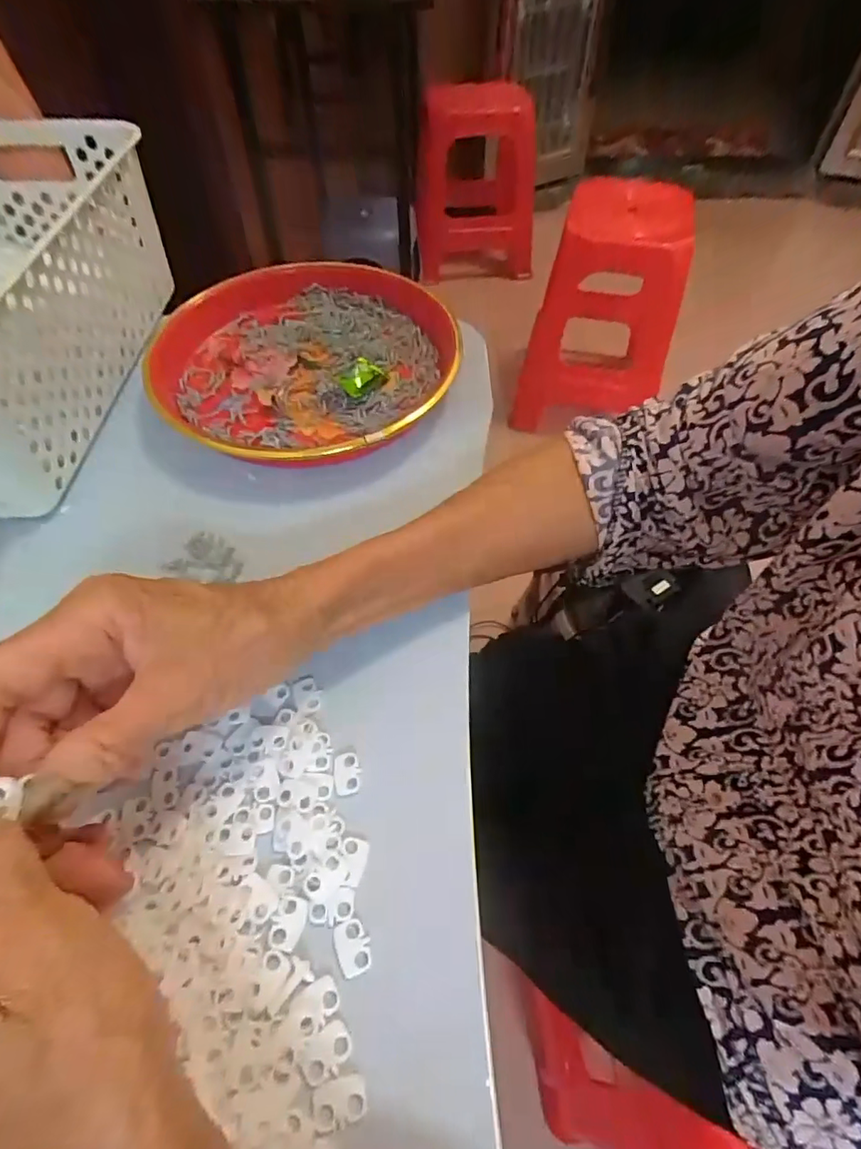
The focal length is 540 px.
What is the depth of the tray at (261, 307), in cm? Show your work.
Opposite edges: (143, 362), (461, 362)
Actual size: about 23.3 cm
Size in pixels = 461 - 143 = 318 px
Depth = focal length * actual size / size in pixels = 540 * 23.3 / 318 = 39.6 cm
